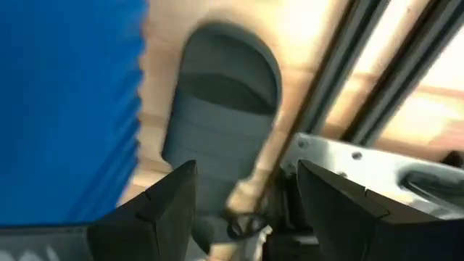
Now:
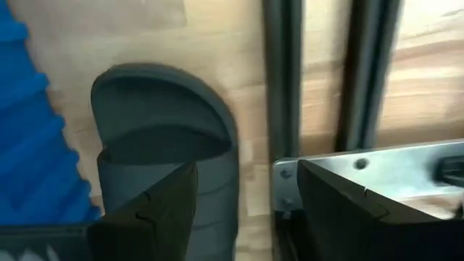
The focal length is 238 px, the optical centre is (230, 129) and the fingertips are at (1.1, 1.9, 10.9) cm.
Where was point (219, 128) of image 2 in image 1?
[271, 96]
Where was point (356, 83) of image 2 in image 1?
[382, 96]
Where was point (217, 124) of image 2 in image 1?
[271, 92]
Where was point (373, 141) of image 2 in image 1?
[372, 143]
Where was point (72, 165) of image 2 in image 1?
[137, 85]
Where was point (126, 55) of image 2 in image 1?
[225, 14]
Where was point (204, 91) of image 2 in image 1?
[274, 65]
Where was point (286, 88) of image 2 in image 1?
[333, 81]
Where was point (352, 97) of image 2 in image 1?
[374, 106]
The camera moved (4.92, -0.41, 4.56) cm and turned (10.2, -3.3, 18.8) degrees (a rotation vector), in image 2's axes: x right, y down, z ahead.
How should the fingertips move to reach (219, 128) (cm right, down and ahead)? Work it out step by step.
Match in image 1: (271, 96)
Lens distortion: small
Corrected for the turn = (271, 96) rotated by (-10.2, 3.3, -18.8) degrees = (278, 124)
Shift in x = 278 - 219 = 59 px
Pixels from centre = 278 - 230 = 48 px
Depth = (focal length * move right - pixels from centre * move ahead) / shift = (238 * 4.92 - 48 * 4.56) / 59 = (1170.96 - 218.88) / 59 = 952.08 / 59 = 16.1 cm
Right of the camera = (x - centre x) * depth / focal length = (219 - 230) * 16.1 / 238 = -0.7 cm
Down from the camera = (y - centre y) * depth / focal length = (128 - 129) * 16.1 / 238 = -0.1 cm
From the fingertips = (right, down, depth) - fingertips = (-0.7, -0.1, 16.1) - (1.1, 1.9, 10.9) = (-1.8, -2.0, 5.2) cm
Would closing now pinch that exact spot? no
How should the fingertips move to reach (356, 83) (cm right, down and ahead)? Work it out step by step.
Match in image 1: (382, 96)
Lens distortion: small
Corrected for the turn = (382, 96) rotated by (-10.2, 3.3, -18.8) degrees = (385, 88)
Shift in x = 385 - 356 = 29 px
Pixels from centre = 385 - 230 = 155 px
Depth = (focal length * move right - pixels from centre * move ahead) / shift = (238 * 4.92 - 155 * 4.56) / 29 = (1170.96 - 706.8) / 29 = 464.16 / 29 = 16.0 cm
Right of the camera = (x - centre x) * depth / focal length = (356 - 230) * 16.0 / 238 = 8.5 cm
Down from the camera = (y - centre y) * depth / focal length = (83 - 129) * 16.0 / 238 = -3.1 cm
From the fingertips = (right, down, depth) - fingertips = (8.5, -3.1, 16.0) - (1.1, 1.9, 10.9) = (7.4, -5.0, 5.1) cm
Would closing now pinch that exact spot? no
